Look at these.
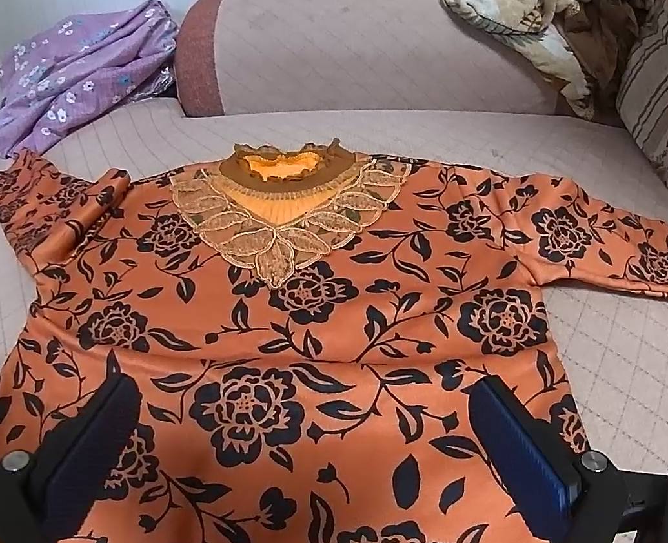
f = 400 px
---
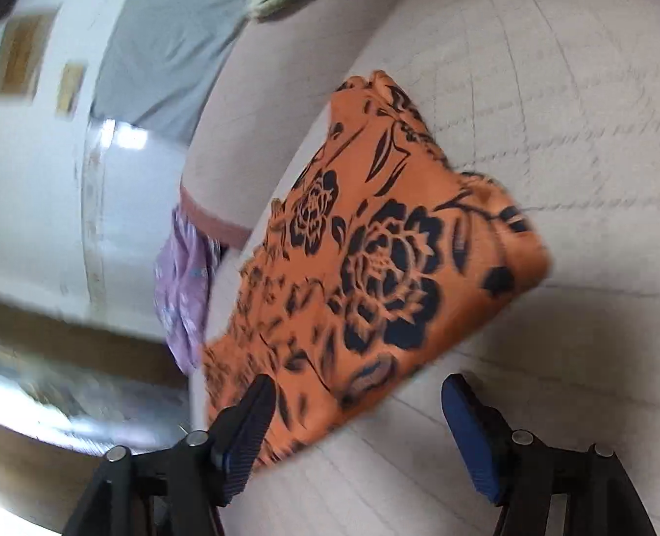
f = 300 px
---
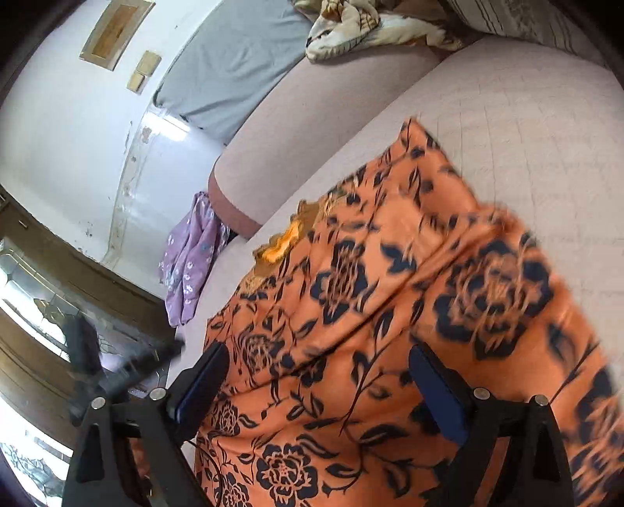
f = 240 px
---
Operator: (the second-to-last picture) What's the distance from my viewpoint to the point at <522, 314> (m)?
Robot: 0.103 meters
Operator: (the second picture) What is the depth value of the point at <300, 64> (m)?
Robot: 0.425 meters
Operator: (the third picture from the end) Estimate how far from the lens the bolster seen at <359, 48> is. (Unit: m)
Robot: 0.588 meters
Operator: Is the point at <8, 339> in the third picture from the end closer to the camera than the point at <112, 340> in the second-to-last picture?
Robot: Yes
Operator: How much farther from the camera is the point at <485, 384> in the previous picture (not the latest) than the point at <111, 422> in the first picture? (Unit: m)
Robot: 0.023 meters
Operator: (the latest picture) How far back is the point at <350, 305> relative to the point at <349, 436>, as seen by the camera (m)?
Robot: 0.058 meters
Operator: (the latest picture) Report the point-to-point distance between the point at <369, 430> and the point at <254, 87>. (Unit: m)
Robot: 0.735 meters
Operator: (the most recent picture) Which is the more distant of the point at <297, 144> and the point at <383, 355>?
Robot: The point at <297, 144>
